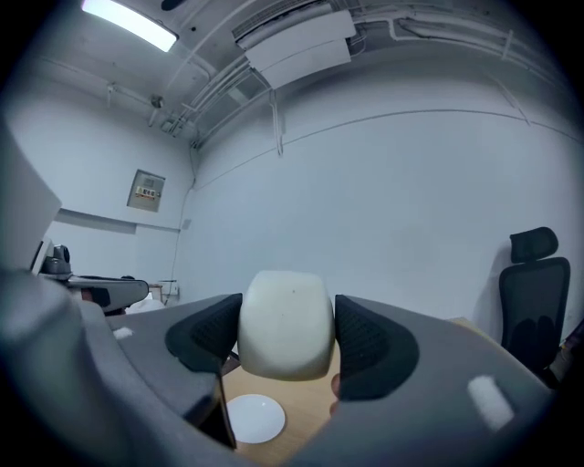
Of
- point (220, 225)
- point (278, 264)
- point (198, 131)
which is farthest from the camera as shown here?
point (198, 131)

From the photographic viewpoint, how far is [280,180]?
102.6cm

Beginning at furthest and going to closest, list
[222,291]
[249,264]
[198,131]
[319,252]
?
[198,131]
[222,291]
[249,264]
[319,252]

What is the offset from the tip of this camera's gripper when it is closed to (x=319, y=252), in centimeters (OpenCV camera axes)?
(17.8, 7.7, 69.4)

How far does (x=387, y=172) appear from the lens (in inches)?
26.37

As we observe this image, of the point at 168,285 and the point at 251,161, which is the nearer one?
the point at 251,161

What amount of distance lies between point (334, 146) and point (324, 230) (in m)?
0.59

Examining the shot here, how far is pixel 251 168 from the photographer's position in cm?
121.6

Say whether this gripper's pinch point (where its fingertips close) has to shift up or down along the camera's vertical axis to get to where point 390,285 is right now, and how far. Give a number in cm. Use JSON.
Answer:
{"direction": "down", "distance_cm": 22.7}

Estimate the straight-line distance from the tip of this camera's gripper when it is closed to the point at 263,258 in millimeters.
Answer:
922

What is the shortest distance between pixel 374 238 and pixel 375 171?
1.293 ft

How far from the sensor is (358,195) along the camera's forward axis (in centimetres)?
74.0

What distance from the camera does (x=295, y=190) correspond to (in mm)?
949

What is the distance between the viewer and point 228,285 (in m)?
1.14

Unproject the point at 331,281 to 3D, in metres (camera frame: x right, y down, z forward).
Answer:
(0.231, 0.290, 0.738)

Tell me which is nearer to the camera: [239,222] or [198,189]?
[239,222]

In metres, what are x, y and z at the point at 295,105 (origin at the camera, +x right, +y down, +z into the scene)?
(0.043, -1.260, 1.107)

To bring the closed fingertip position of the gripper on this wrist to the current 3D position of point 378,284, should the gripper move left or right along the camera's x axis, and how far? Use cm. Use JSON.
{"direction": "right", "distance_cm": 45.9}

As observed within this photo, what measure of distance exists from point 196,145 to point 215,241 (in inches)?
69.36

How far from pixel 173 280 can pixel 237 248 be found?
4.267 feet

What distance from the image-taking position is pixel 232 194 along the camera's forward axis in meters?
1.29

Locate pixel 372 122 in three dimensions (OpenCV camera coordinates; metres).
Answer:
(0.567, -0.747, 0.727)

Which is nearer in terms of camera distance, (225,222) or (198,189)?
(225,222)

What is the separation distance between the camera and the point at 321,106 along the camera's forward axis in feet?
3.14

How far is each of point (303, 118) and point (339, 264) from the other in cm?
124.5

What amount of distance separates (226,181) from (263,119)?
2.614 ft

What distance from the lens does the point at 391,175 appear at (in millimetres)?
658
